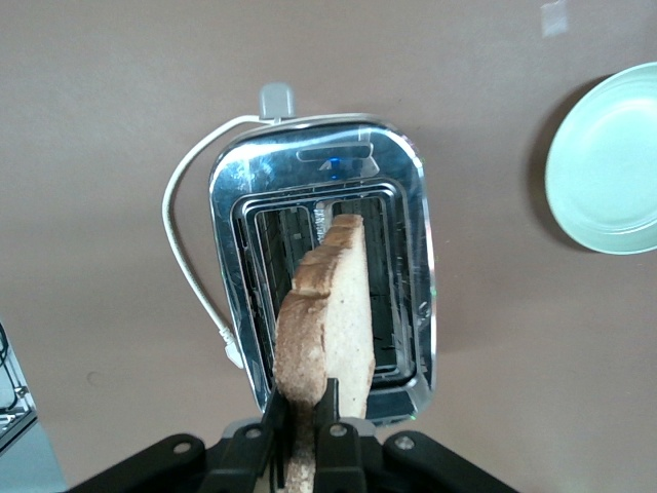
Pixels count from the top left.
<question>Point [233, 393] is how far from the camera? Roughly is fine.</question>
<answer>about 528 mm</answer>
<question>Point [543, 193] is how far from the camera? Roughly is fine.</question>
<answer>about 449 mm</answer>
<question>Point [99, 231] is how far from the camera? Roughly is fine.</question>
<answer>about 463 mm</answer>
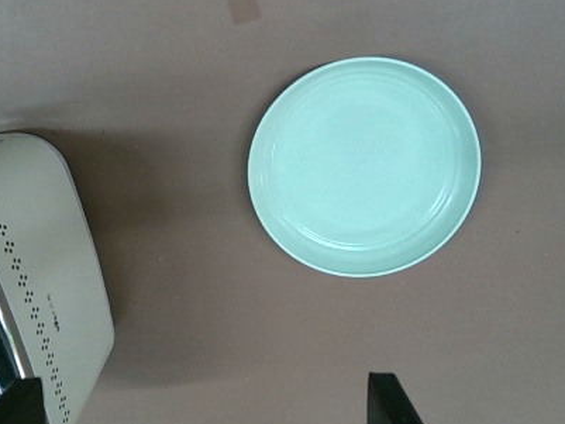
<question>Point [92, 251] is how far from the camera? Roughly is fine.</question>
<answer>about 498 mm</answer>
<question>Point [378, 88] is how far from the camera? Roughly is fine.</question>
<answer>about 465 mm</answer>
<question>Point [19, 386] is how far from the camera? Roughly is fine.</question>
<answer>about 139 mm</answer>
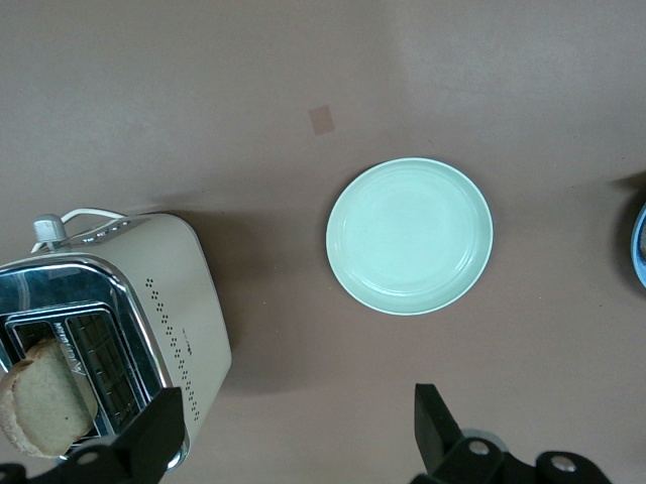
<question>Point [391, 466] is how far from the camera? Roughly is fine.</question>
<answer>about 617 mm</answer>
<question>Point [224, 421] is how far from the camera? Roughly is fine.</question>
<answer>about 605 mm</answer>
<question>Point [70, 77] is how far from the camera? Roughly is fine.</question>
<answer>about 455 mm</answer>
